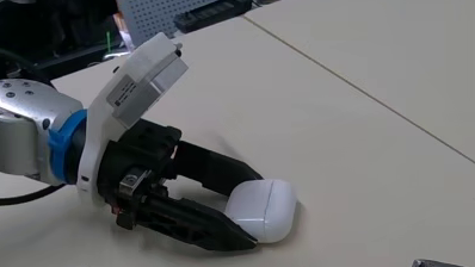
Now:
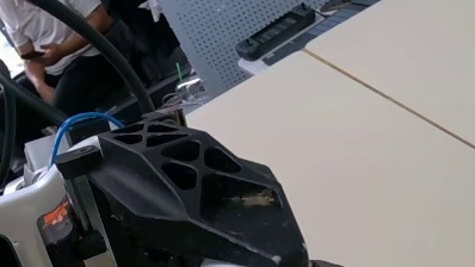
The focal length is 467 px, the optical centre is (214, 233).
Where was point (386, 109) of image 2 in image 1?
[307, 66]
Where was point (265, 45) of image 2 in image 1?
[202, 22]
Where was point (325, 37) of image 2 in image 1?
[262, 10]
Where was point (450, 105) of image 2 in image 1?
[358, 68]
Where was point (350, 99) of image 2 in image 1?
[279, 57]
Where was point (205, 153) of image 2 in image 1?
on the gripper
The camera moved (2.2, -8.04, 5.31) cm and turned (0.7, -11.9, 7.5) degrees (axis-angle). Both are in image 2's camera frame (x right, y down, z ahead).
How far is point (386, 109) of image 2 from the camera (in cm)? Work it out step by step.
Same point in image 1: (307, 66)
Lens distortion: small
Without the rotation = (307, 66) rotated by (-0.7, 11.9, -7.5) degrees = (388, 45)
Disparity in y = 45 - 109 = -64 px
Pixels from centre = 45 - 233 = -188 px
Depth = (focal length × move down - pixels from centre × move ahead) / disparity = (467 × (-8.04) - (-188) × 5.31) / (-64) = (-3754.68 - (-998.28)) / (-64) = -2756.4 / (-64) = 43.1 cm
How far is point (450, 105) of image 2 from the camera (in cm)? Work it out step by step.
Same point in image 1: (358, 68)
Lens distortion: small
Without the rotation = (358, 68) rotated by (-0.7, 11.9, -7.5) degrees = (446, 35)
Disparity in y = 35 - 105 = -70 px
Pixels from centre = 35 - 233 = -198 px
Depth = (focal length × move down - pixels from centre × move ahead) / disparity = (467 × (-8.04) - (-198) × 5.31) / (-70) = (-3754.68 - (-1051.38)) / (-70) = -2703.3 / (-70) = 38.6 cm
